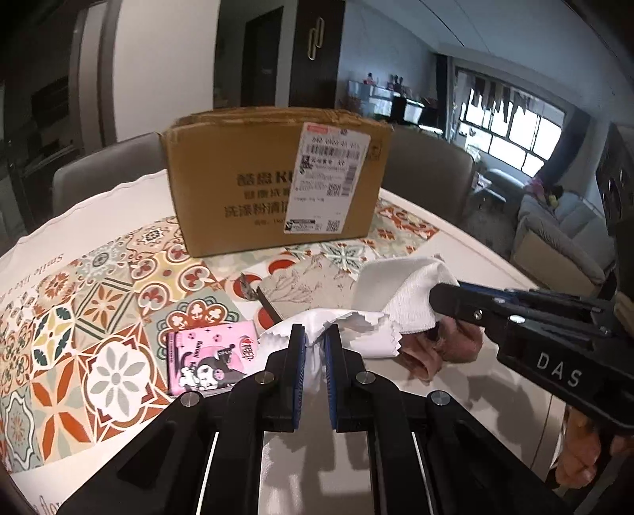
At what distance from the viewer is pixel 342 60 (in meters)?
2.11

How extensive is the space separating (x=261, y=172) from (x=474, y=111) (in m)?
5.71

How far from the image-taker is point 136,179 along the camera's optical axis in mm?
482

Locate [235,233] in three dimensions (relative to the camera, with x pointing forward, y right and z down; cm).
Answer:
(25.7, -8.6, -3.9)

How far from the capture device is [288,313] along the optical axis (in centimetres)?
20.6

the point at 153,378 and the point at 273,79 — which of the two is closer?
the point at 153,378

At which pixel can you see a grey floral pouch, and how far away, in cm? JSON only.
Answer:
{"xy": [309, 288], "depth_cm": 22.4}

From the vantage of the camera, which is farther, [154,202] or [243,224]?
[154,202]

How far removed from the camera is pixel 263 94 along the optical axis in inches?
95.58

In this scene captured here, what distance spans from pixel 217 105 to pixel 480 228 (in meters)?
3.90

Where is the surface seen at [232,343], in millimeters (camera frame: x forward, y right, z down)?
(159, -57, 51)

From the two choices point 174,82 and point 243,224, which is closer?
point 243,224

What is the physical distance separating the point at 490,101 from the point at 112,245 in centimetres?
570.6

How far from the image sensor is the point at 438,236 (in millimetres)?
355

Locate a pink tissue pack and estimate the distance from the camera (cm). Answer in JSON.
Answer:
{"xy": [211, 356], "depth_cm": 14.8}

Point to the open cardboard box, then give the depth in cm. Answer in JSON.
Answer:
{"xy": [277, 178], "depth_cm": 22.7}

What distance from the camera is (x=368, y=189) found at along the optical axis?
27.0 cm

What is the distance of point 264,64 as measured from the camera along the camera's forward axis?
7.068ft

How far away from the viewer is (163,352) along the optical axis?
170 mm

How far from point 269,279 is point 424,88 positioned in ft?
16.12
